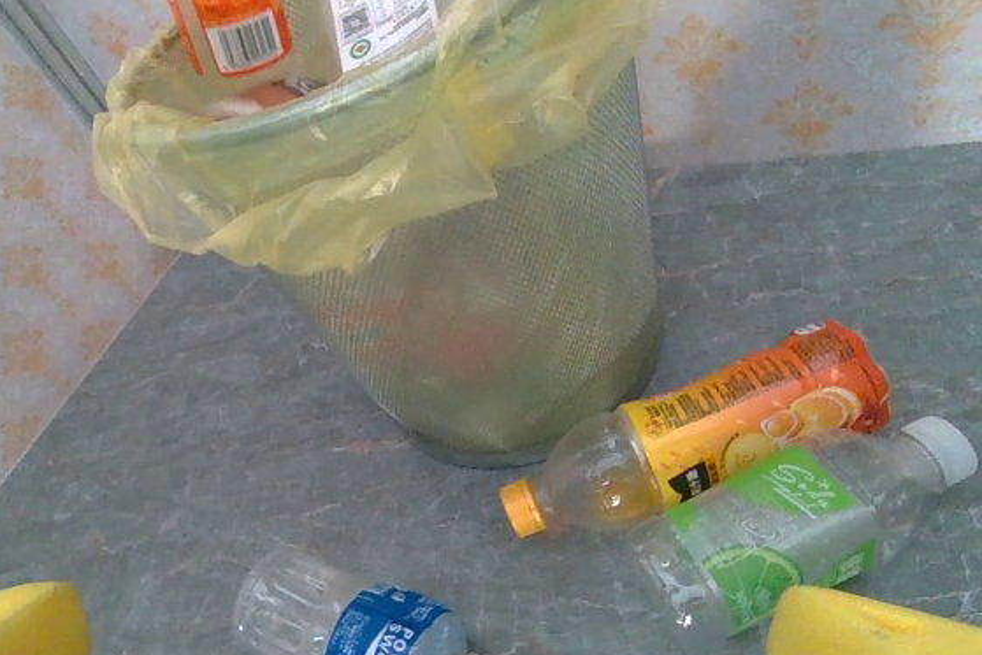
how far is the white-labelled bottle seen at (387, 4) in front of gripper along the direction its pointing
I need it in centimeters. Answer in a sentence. The gripper's remaining advance to be level with the white-labelled bottle seen at (387, 4) is 34.0 cm.
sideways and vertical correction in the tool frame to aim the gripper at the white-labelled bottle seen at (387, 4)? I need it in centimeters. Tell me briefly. It's 2.2 cm left and 8.4 cm up.
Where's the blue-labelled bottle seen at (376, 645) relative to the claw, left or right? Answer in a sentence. Compared with the jaws, the blue-labelled bottle seen at (376, 645) is off to the left.
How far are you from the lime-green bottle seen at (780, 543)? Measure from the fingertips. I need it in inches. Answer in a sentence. Distance from the claw tips to the lime-green bottle seen at (780, 543) is estimated at 10.4 in.
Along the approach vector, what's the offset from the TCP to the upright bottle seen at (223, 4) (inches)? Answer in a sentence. The approach-axis offset between the TCP and the upright bottle seen at (223, 4) is 12.2 in.
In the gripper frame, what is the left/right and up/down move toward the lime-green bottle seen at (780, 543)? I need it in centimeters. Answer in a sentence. It's 15.6 cm right and 13.2 cm down in the gripper's frame.
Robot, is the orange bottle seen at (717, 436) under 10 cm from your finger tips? nope
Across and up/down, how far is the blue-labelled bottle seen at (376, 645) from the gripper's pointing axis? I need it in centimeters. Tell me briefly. Shift 2.5 cm left and 20.1 cm down.
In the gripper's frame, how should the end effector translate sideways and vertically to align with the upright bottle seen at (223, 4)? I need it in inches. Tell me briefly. Move 4.0 in left and 3.3 in up.
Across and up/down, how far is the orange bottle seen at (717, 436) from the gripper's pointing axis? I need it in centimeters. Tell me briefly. Move the gripper 14.8 cm right and 11.5 cm down.
